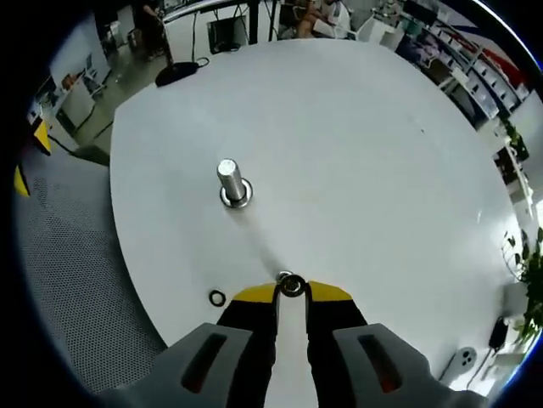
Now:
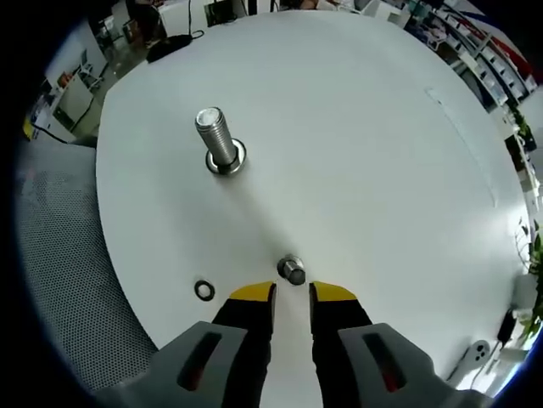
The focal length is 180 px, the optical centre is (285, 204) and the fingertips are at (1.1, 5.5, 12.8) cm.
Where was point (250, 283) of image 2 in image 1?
[255, 284]
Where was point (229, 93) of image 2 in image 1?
[235, 126]
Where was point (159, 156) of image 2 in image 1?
[175, 184]
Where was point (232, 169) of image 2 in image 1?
[241, 204]
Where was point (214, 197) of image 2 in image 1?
[224, 225]
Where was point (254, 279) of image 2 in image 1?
[258, 282]
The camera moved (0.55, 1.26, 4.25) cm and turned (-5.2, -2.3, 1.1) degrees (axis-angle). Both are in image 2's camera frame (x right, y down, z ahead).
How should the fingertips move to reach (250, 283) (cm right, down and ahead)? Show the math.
In image 1: (255, 284)
Lens distortion: too large to triangulate
Depth by eye: about 13.7 cm
Right of the camera: about -2.9 cm
Down from the camera: about 6.5 cm
Offset = (right, down, depth) - fingertips = (-2.9, 6.5, 13.7) - (1.1, 5.5, 12.8) = (-4.0, 1.0, 0.9) cm
Is that point where the fingertips would close? maybe
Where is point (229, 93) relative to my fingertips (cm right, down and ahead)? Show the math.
In image 1: (235, 126)
Lens distortion: too large to triangulate
Depth by eye: about 18.5 cm
Right of the camera: about -7.0 cm
Down from the camera: about -13.7 cm
Offset = (right, down, depth) - fingertips = (-7.0, -13.7, 18.5) - (1.1, 5.5, 12.8) = (-8.1, -19.2, 5.7) cm
Is that point where the fingertips would close? no
